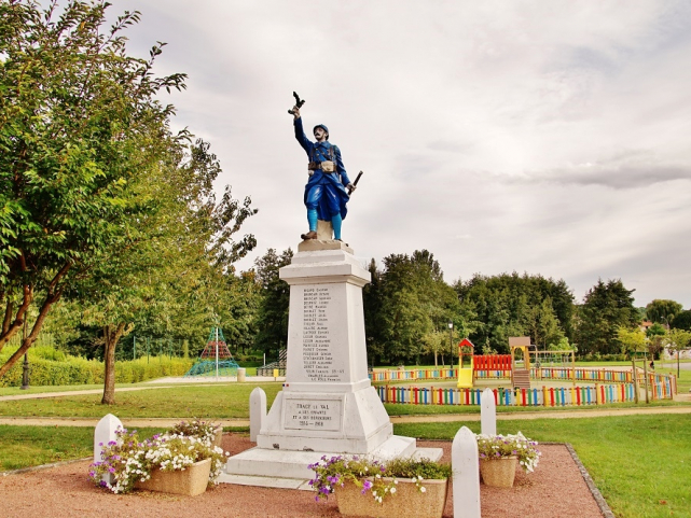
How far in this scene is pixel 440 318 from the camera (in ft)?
192

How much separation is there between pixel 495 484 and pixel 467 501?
2214 mm

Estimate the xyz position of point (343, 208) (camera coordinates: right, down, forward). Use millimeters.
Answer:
(-42, -921, 10356)

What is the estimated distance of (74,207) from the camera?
9124mm

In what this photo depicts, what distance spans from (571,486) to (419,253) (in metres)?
69.2

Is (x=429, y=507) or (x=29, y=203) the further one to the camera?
(x=29, y=203)

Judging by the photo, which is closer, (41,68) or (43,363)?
(41,68)

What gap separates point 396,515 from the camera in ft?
21.3

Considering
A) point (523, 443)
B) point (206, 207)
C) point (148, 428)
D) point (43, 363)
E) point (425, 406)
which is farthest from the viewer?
point (43, 363)

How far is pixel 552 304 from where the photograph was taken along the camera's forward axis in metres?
68.1

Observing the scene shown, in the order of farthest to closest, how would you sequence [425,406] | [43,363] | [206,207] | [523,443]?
[43,363] > [206,207] > [425,406] > [523,443]

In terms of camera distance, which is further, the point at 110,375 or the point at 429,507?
the point at 110,375

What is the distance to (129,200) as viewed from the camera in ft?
35.6

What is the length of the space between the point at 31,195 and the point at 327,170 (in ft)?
16.1

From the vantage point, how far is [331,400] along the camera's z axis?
8.83 meters

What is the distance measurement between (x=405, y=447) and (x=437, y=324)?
167 ft

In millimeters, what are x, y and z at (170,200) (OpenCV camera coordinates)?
(-5342, -1780, 17238)

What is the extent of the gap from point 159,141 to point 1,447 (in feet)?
23.6

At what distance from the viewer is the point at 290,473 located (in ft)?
27.3

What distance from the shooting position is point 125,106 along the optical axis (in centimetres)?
1045

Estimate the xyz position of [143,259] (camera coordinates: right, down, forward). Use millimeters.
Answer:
(-4420, 0, 12336)

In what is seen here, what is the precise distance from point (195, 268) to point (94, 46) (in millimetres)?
11724

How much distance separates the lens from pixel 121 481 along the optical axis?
7336 mm
